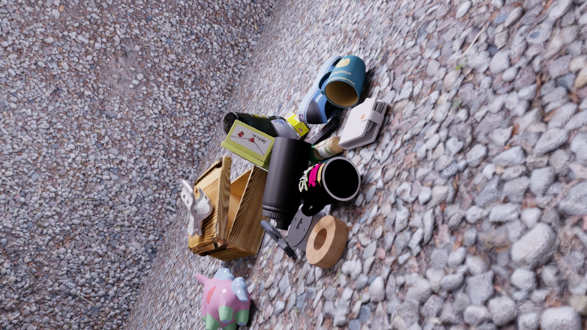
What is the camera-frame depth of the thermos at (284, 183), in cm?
94.6
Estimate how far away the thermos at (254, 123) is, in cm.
125.0
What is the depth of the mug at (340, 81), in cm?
97.1
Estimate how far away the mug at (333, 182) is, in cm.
79.3
